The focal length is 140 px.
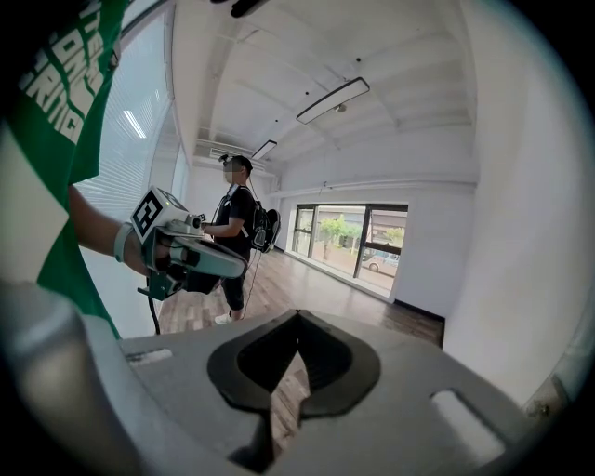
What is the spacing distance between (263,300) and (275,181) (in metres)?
4.294

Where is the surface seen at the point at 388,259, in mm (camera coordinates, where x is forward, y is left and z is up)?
(2429, -1707, -445)

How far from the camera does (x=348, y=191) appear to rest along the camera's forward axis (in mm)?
3086

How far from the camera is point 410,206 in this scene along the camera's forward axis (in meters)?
1.967

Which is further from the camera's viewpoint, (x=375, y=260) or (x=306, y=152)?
(x=306, y=152)

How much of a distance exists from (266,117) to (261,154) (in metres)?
0.951

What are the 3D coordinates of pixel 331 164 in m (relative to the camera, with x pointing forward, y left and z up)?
(3.265, -0.812, 1.819)

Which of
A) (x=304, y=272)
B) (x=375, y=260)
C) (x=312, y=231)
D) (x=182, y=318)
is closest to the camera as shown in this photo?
(x=182, y=318)

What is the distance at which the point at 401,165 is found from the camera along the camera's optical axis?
6.611 feet

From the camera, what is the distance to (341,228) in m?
3.396

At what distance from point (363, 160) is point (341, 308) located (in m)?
2.843

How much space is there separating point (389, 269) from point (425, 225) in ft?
3.444

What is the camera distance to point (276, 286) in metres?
2.477

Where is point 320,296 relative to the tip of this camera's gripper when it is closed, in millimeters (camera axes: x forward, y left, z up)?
(2177, -369, -960)

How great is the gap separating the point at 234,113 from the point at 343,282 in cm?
472.4

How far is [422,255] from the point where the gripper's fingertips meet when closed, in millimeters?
2544

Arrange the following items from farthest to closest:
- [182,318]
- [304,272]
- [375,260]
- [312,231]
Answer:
[312,231] → [304,272] → [375,260] → [182,318]

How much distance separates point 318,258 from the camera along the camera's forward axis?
3.959m

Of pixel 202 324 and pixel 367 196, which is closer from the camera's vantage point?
pixel 202 324

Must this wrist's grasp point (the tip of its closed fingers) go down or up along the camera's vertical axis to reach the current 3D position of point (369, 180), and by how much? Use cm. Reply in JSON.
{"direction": "up", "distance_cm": 110.7}

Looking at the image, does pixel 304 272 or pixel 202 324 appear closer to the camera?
pixel 202 324

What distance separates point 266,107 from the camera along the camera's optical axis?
2.440 meters

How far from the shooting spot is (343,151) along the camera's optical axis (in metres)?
2.989

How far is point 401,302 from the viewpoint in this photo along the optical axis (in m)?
1.943

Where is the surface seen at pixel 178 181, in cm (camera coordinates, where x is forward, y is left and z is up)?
(240.2, 263.0, 119.5)

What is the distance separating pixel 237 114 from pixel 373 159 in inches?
130.42

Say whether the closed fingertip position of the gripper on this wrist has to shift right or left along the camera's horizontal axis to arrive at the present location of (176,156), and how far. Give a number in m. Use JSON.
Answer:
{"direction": "left", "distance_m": 2.293}
